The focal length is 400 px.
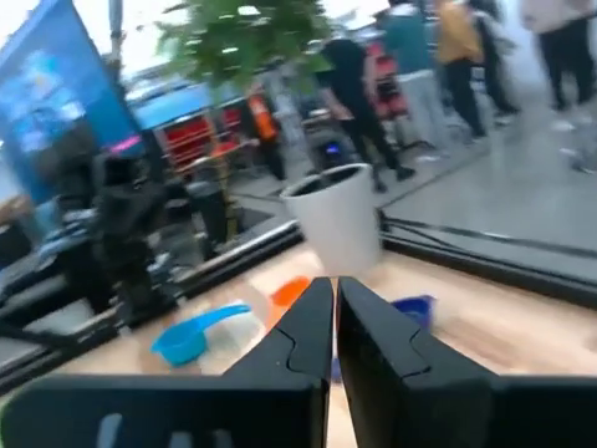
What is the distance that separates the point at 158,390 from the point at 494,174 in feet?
11.010

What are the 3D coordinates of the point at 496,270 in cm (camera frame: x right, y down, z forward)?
(21.5, 5.1, 43.8)

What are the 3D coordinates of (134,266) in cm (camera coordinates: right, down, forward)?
(-28.4, 7.4, 69.4)

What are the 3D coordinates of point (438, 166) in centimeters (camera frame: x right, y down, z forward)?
(113.6, -47.0, 328.5)

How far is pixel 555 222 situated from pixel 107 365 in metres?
2.408

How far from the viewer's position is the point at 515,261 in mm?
432

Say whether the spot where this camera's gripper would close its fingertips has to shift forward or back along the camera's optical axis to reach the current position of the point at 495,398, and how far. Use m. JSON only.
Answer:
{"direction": "back", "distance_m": 0.073}

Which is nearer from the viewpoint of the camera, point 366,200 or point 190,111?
point 366,200

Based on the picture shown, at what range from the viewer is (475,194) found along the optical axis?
291.2 centimetres

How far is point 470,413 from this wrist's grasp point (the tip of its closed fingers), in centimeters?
7.0

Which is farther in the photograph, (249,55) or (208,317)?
(208,317)

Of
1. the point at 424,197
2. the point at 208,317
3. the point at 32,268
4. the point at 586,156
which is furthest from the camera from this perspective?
the point at 424,197

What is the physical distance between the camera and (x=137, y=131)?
96.0cm

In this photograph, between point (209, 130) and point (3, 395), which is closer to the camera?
point (3, 395)

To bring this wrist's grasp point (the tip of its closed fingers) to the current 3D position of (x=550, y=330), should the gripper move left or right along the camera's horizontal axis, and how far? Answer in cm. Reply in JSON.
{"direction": "right", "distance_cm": 20.7}

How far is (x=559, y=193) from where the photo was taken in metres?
2.524

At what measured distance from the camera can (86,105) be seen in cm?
98.0

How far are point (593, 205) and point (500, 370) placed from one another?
96.49 inches

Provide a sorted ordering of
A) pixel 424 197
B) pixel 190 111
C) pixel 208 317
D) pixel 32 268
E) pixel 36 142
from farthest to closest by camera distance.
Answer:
pixel 190 111, pixel 424 197, pixel 36 142, pixel 32 268, pixel 208 317

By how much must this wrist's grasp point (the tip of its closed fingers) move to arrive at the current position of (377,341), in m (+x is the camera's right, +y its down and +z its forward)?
(0.004, 0.001, -0.040)

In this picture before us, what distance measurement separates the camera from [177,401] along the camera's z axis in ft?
0.110

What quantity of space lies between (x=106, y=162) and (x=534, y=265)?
1.815 ft

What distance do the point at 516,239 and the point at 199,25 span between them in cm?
228.3

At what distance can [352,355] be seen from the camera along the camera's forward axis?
0.084 m

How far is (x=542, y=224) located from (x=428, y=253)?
2114mm

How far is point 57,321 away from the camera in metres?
0.863

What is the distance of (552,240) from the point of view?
2.092m
